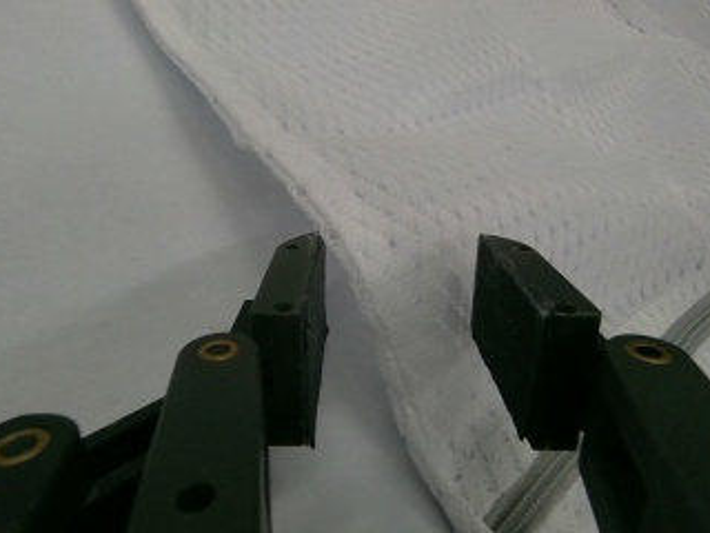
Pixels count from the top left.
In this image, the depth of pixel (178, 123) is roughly 130 millimeters.
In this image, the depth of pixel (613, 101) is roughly 225 millimeters.
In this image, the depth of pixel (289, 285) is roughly 83 millimeters.
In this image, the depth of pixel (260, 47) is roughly 156 millimeters.
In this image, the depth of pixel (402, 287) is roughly 113 millimeters.
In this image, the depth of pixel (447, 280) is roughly 126 millimeters.
